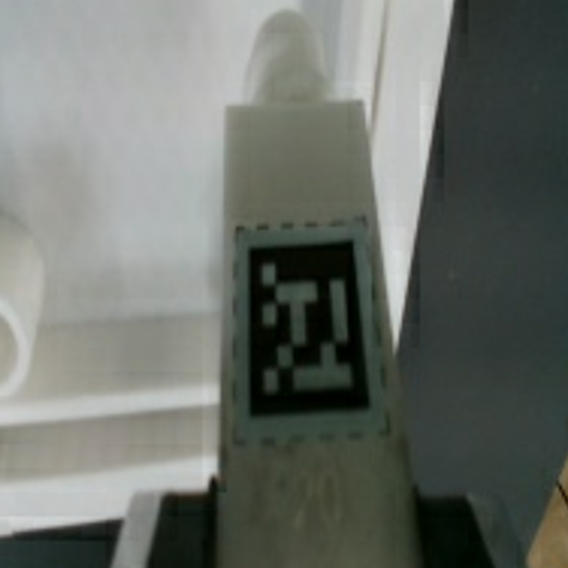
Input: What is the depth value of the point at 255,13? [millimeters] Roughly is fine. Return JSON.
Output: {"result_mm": 169}
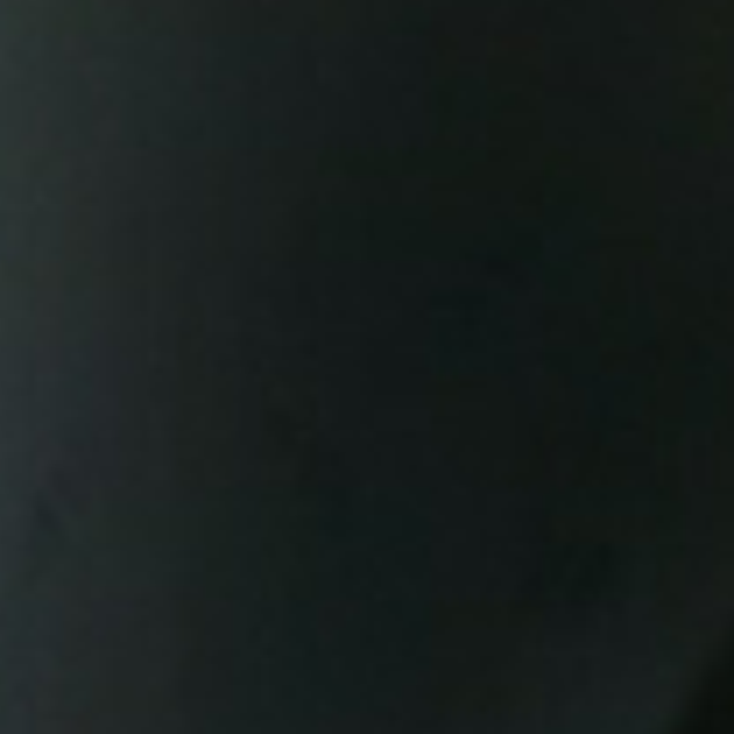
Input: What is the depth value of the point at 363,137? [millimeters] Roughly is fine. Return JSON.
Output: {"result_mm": 176}
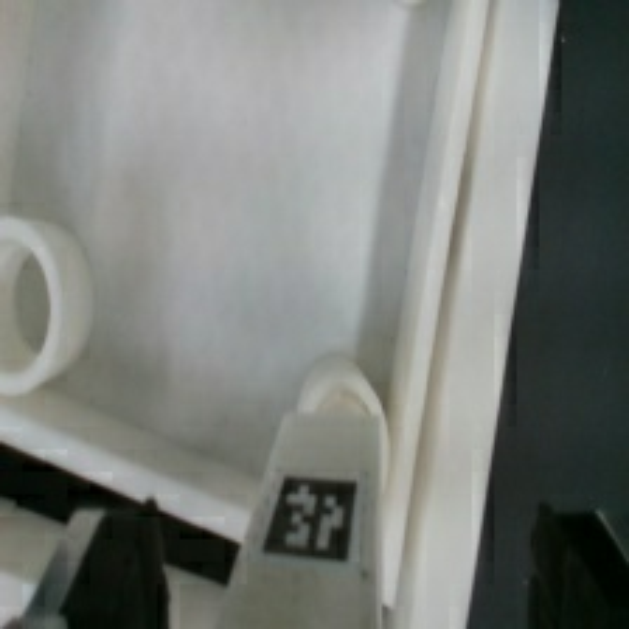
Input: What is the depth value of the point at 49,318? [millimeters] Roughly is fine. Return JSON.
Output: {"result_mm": 170}
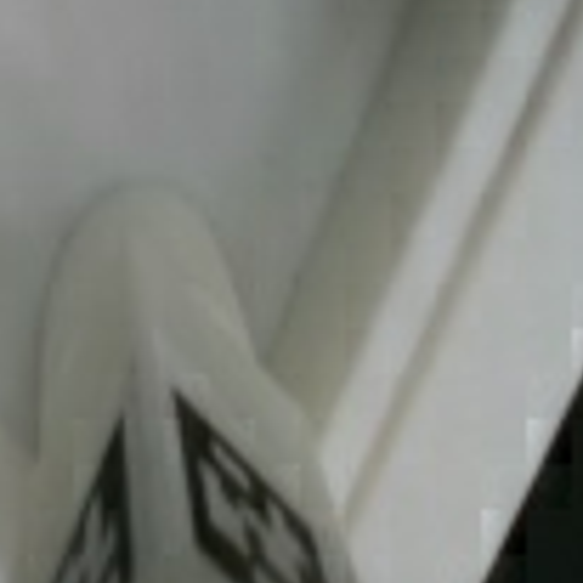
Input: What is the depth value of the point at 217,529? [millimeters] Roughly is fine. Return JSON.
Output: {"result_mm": 88}
